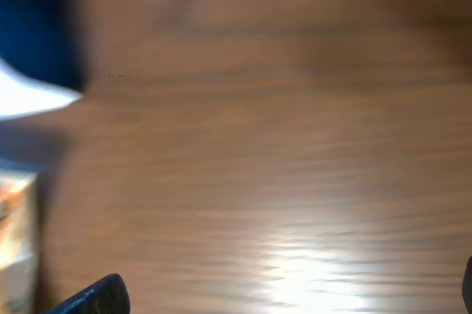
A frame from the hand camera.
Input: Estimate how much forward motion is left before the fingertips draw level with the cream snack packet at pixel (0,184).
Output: It's 12 centimetres.
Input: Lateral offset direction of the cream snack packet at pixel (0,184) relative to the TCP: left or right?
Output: For the cream snack packet at pixel (0,184), it's left.
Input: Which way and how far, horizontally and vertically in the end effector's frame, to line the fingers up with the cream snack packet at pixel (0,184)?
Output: The alignment correction needed for the cream snack packet at pixel (0,184) in the gripper's own frame is 19 centimetres left and 2 centimetres down.
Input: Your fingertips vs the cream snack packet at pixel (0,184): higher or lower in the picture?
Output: The fingertips are lower in the picture.
